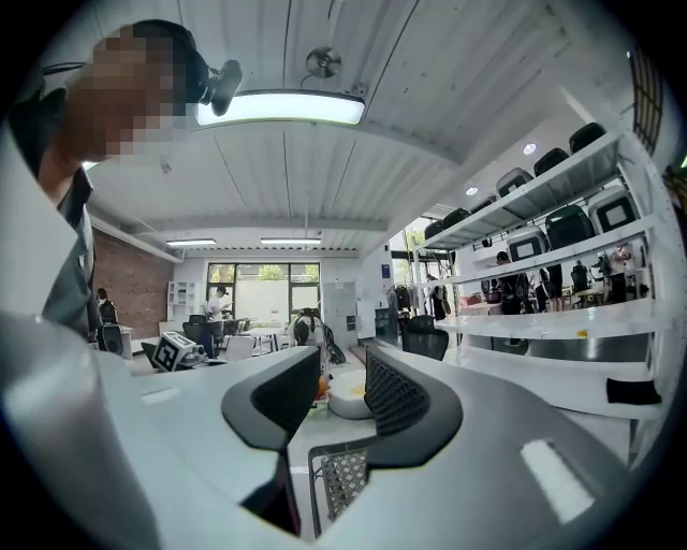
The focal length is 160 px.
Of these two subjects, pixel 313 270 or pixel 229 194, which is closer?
pixel 229 194

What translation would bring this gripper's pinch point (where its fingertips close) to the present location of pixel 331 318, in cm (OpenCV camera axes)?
(-34.4, 125.6, 400.9)

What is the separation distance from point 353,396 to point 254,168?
2.90 meters

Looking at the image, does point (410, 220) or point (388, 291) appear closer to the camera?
point (410, 220)

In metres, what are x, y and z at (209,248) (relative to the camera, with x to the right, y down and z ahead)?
(-3.864, -0.571, 3.831)

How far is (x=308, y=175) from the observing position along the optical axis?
1.85m

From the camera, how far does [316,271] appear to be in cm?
491.9

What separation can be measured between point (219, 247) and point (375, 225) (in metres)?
4.26

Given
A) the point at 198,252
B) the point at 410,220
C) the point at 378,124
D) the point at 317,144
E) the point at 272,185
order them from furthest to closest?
the point at 198,252 > the point at 410,220 > the point at 272,185 > the point at 317,144 > the point at 378,124

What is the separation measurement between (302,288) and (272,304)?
1.00 meters

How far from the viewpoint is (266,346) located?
2852 mm

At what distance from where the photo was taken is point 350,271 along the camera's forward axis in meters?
4.87

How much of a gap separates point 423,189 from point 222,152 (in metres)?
2.59

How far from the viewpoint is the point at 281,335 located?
4050mm

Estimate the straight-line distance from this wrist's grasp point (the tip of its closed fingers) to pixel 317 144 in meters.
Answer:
1.89

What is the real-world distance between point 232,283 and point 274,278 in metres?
1.27

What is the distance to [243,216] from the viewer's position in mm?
2528

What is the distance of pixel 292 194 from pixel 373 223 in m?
1.67

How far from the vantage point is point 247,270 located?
440.6 cm

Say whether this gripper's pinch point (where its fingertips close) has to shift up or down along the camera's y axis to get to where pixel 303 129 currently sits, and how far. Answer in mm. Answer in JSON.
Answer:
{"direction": "up", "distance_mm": 1192}

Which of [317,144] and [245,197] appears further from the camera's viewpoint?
[245,197]

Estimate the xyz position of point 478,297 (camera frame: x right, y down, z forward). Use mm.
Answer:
(4466, 951, 4453)

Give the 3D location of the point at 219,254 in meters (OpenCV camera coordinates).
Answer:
(-3.580, -0.416, 3.945)

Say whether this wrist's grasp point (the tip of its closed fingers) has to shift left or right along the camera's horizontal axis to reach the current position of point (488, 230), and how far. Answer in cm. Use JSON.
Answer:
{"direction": "right", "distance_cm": 139.3}

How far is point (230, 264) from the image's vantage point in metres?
4.26

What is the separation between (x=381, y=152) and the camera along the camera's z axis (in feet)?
5.08

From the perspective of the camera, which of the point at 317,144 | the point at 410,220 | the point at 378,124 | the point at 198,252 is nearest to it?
the point at 378,124
